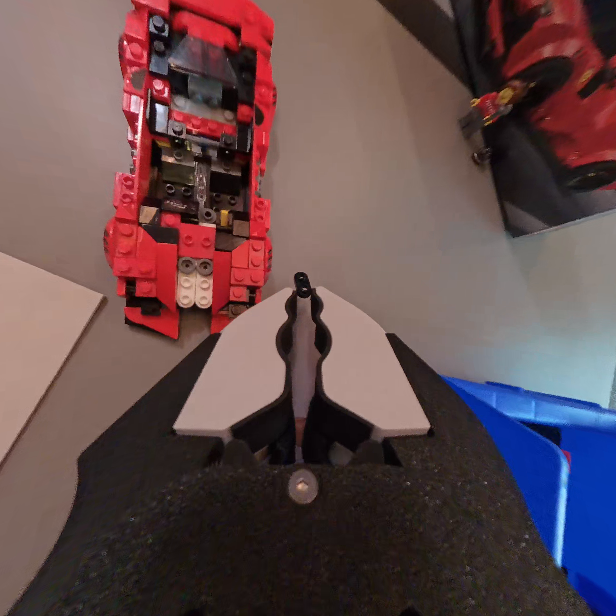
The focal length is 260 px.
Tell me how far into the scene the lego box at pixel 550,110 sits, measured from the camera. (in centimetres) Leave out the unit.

18.3

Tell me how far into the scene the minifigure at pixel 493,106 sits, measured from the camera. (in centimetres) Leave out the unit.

19.4

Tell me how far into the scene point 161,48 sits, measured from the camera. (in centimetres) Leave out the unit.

11.7

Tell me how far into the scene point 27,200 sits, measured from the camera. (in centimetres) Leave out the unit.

12.0

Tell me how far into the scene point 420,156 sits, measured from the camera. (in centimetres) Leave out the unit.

20.2

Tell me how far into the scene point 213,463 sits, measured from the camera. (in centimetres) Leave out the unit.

6.0

